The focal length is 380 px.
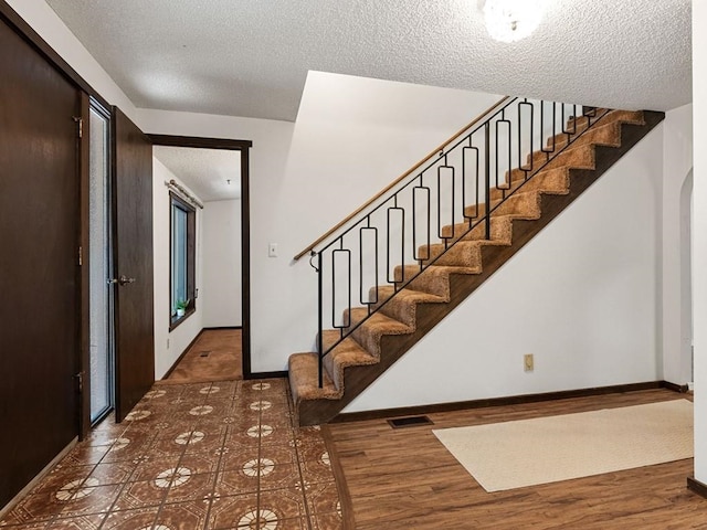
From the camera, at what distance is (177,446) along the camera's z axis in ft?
6.89

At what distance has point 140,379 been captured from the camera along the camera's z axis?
279 centimetres

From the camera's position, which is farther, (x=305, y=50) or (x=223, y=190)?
(x=223, y=190)

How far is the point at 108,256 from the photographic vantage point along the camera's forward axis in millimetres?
2439

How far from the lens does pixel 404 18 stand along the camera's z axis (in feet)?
5.95

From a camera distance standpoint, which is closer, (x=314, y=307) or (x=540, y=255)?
(x=540, y=255)

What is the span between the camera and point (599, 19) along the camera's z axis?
182 centimetres

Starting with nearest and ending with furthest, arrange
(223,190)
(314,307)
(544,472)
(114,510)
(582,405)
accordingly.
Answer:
(114,510), (544,472), (582,405), (314,307), (223,190)

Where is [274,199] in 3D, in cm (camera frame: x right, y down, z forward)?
(-69, -57, 333)

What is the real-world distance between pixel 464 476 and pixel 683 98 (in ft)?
9.88

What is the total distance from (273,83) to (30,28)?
128 centimetres

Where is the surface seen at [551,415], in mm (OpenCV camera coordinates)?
(1334, 1014, 2559)

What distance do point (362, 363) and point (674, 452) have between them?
5.76 ft

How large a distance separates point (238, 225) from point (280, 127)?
10.6 ft

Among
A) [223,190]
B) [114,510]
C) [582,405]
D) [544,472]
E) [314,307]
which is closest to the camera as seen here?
[114,510]

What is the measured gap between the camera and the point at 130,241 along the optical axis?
2.58 meters

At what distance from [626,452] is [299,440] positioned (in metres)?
1.79

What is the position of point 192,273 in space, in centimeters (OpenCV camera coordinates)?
(-231, 12, 546)

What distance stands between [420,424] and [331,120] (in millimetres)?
2603

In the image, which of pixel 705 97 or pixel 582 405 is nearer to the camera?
pixel 705 97

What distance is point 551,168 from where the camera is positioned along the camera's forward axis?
3.32 meters

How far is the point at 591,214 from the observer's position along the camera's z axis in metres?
2.91

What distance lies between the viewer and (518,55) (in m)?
2.16
